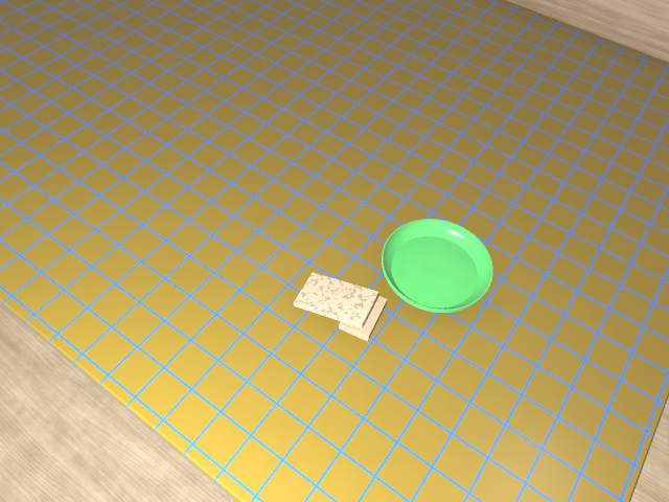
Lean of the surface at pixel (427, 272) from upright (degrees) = 90
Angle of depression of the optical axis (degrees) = 54
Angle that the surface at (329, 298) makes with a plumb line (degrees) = 78
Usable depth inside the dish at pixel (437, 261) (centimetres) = 1.6
